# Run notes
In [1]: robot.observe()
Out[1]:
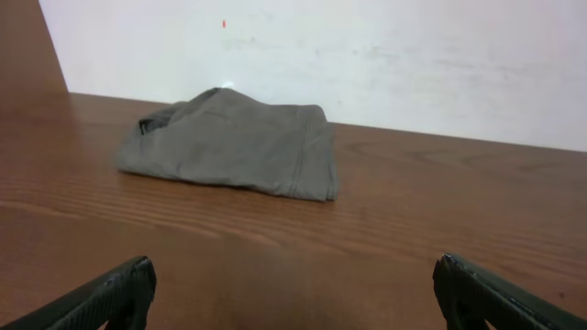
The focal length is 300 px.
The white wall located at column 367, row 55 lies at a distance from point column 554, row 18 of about 297 mm.
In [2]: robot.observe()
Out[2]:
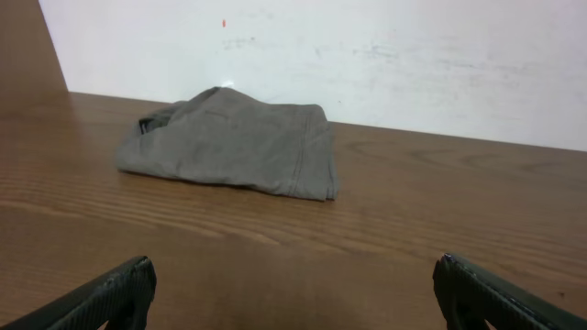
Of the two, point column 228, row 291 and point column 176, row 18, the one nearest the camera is point column 228, row 291.
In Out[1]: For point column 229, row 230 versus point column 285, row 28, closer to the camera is point column 229, row 230.
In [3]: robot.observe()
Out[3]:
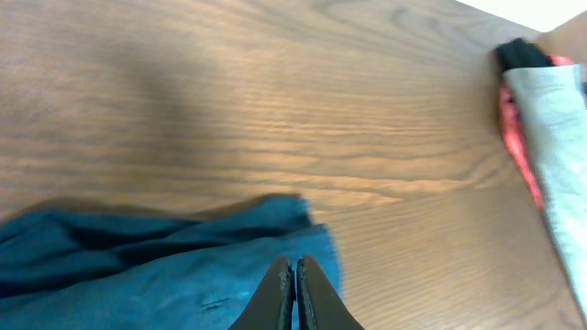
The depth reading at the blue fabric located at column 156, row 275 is 161 mm.
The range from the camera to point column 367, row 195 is 312 mm.
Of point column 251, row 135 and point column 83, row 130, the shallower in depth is point column 83, row 130.
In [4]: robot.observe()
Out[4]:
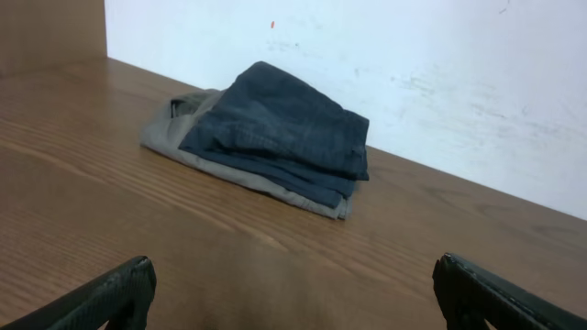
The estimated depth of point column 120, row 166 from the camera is 368 mm.
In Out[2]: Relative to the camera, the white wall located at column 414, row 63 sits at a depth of 530 mm.
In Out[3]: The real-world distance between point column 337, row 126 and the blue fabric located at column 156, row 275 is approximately 225 mm.
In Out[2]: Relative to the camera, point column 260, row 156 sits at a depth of 417 mm.
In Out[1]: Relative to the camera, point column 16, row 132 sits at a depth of 475 mm.
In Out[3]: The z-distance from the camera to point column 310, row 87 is 319 mm.
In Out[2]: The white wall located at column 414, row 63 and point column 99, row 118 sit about 576 mm from each other.
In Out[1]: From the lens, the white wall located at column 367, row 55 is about 531 mm away.
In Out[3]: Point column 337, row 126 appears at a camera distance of 321 mm.
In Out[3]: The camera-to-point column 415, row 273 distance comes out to 310 mm.
